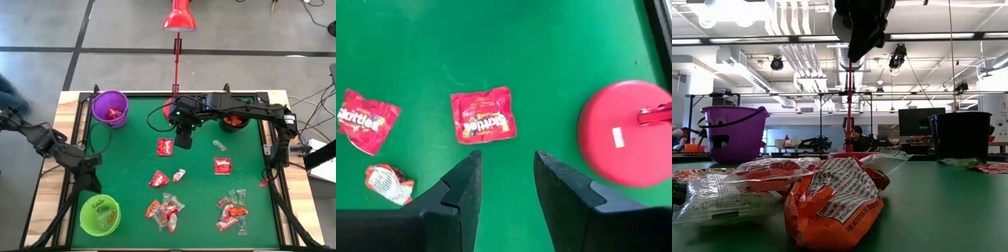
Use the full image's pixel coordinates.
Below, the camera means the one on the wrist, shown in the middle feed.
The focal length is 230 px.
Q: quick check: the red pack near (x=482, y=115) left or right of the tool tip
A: left
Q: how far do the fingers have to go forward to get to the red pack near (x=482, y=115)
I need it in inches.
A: 7.9 inches
